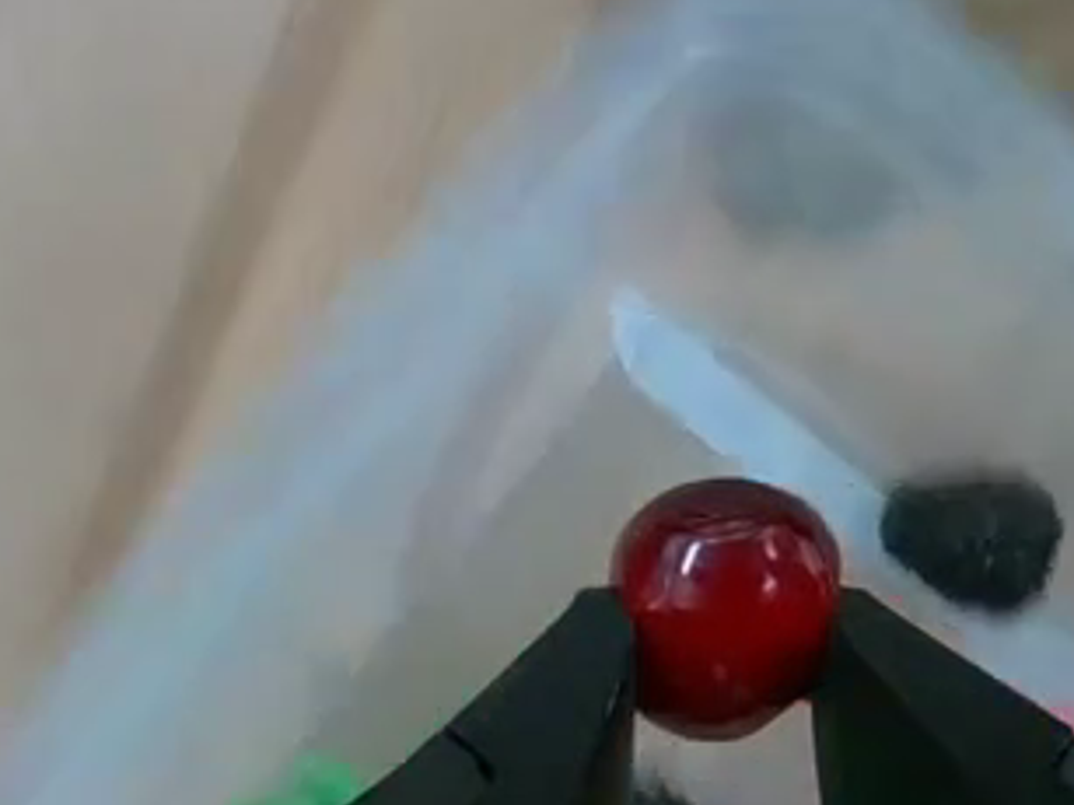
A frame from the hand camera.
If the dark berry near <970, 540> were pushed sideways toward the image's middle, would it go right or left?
left
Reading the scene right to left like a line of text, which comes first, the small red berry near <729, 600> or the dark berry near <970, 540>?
the dark berry
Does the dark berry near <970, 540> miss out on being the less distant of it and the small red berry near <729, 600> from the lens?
yes
